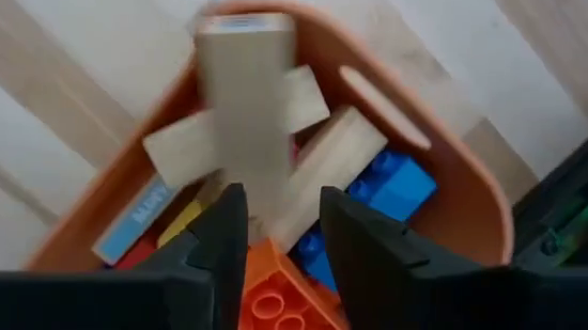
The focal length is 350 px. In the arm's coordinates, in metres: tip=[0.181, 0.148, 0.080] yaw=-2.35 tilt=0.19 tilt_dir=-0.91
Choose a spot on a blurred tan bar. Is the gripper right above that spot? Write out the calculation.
Blurred tan bar: at (247, 95)
Where the gripper would land: (279, 174)
Gap right in the image ≈ -0.013 m
Gap up in the image ≈ 0.031 m
Image right, in the arm's axes = (cos(yaw), sin(yaw)) = (cos(-2.35), sin(-2.35)) = (-0.703, -0.711)
Image up, in the arm's axes = (-sin(yaw), cos(yaw)) = (0.711, -0.703)
Move = gap right × image right + gap up × image up = -0.013 × (-0.703, -0.711) + 0.031 × (0.711, -0.703) = (0.031, -0.013) m
New position = tip + move = (0.181, 0.148) + (0.031, -0.013) = (0.212, 0.135) m
Distance to move = √(0.031² + (-0.013)²) = 0.034 m
Lined up (within 0.02 m)? 0.034 ≥ 0.02, so no
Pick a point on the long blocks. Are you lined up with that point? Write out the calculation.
Long blocks: at (336, 168)
Where the gripper would land: (279, 174)
Gap right in the image ≈ 0.025 m
Gap up in the image ≈ 0.000 m
Image right, in the arm's axes = (cos(yaw), sin(yaw)) = (cos(-2.35), sin(-2.35)) = (-0.703, -0.711)
Image up, in the arm's axes = (-sin(yaw), cos(yaw)) = (0.711, -0.703)
Move = gap right × image right + gap up × image up = 0.025 × (-0.703, -0.711) + 0.000 × (0.711, -0.703) = (-0.018, -0.018) m
New position = tip + move = (0.181, 0.148) + (-0.018, -0.018) = (0.163, 0.130) m
Distance to move = √((-0.018)² + (-0.018)²) = 0.025 m
Lined up (within 0.02 m)? 0.025 ≥ 0.02, so no
